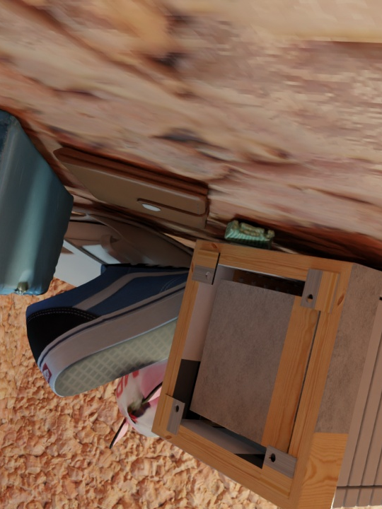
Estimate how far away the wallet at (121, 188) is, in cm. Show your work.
Opposite edges: (55, 156), (209, 201)
True span ≈ 10.0 cm
Span in pixels = sqrt((209 - 55)^2 + (201 - 156)^2) = 160 px
Focal length ≈ 650 px
Distance from the camera = focal length * true span / span in pixels = 650 * 10.0 / 160 = 40.6 cm
